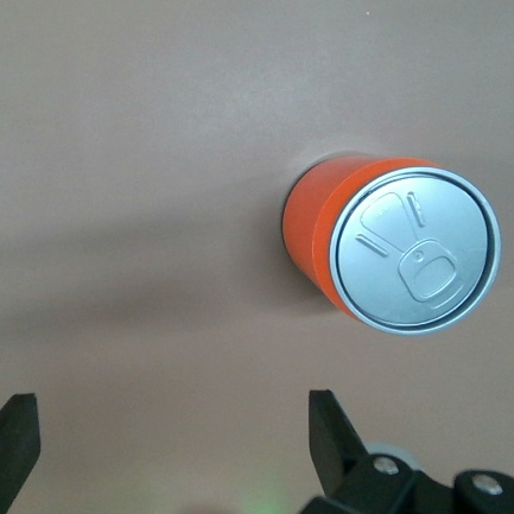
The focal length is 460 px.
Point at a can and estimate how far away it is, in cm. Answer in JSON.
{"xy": [395, 235], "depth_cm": 43.3}
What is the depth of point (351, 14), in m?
0.586
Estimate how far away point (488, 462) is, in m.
0.698
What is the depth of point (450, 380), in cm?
67.4
